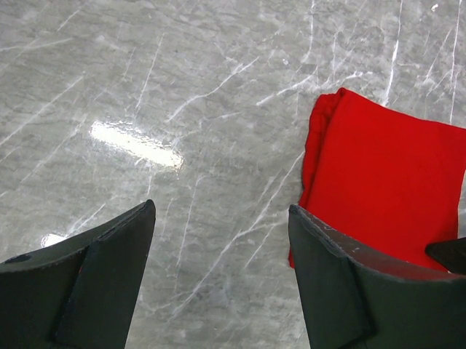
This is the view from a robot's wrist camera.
depth of the red cloth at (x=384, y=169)
a. 70.1 cm b. 35.3 cm c. 139.0 cm d. 275.8 cm
b
Is the gripper currently to the right of the red cloth, so that it must move left?
a. Yes b. No
b
